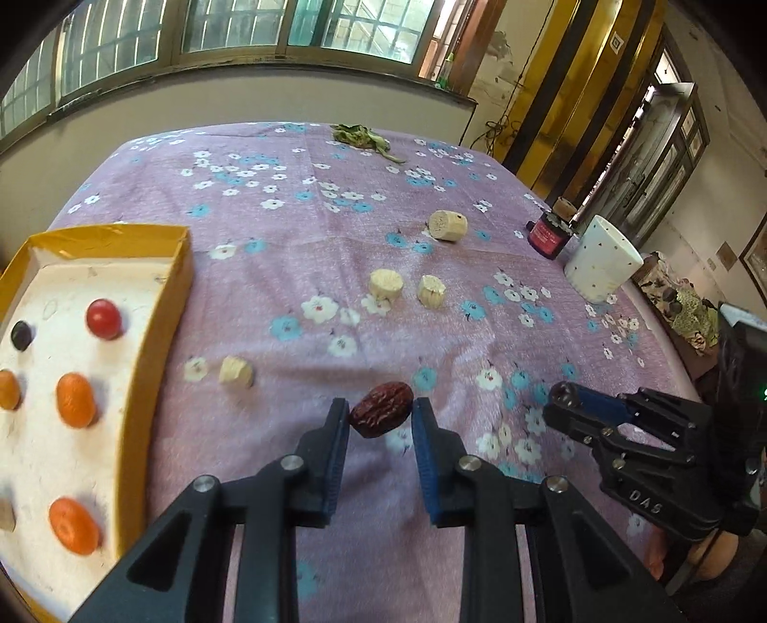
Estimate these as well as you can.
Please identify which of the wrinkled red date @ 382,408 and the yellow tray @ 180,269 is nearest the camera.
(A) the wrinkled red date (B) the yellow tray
(A) the wrinkled red date

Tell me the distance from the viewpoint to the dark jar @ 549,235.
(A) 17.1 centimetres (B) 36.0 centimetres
(B) 36.0 centimetres

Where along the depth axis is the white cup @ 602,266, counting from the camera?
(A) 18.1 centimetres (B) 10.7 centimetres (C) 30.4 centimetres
(C) 30.4 centimetres

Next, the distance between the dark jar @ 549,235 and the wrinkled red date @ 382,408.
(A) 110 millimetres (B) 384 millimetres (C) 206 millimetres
(B) 384 millimetres

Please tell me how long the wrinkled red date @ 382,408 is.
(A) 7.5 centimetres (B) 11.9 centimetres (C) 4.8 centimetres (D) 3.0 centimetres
(D) 3.0 centimetres

